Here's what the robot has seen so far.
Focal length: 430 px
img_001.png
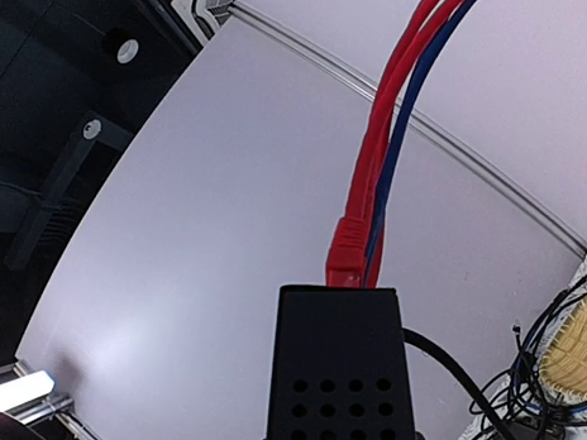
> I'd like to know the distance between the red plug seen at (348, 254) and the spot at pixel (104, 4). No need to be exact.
Straight line: 333 cm.
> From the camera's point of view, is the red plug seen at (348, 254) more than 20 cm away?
No.
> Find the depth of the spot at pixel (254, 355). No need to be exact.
Around 85 cm.
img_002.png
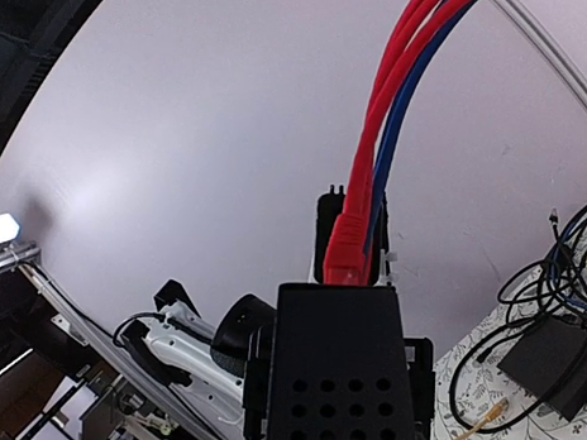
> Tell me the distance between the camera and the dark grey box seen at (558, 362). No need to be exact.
43 cm or so.
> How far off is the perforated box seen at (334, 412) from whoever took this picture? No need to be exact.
It's about 7 cm away.
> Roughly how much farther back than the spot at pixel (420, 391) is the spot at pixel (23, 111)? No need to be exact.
The gap is 263 cm.
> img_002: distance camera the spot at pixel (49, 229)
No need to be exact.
82 cm or so.
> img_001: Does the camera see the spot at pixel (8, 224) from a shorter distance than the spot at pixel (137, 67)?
Yes.
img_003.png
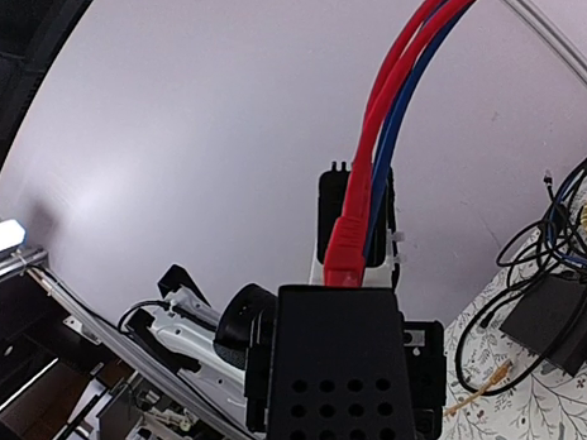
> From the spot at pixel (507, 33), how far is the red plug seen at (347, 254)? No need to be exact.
Just about 75 cm.
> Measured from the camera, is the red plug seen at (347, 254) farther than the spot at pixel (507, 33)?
No.
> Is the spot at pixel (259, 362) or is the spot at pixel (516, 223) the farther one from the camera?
The spot at pixel (516, 223), it's more distant.
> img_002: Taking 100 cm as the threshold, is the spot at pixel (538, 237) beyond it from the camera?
No.
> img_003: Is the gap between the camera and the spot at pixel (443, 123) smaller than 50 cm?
No.
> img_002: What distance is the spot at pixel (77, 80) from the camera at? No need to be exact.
The spot at pixel (77, 80) sits about 76 cm away.
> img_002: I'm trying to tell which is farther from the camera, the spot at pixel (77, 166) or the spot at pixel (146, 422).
The spot at pixel (146, 422) is the more distant one.
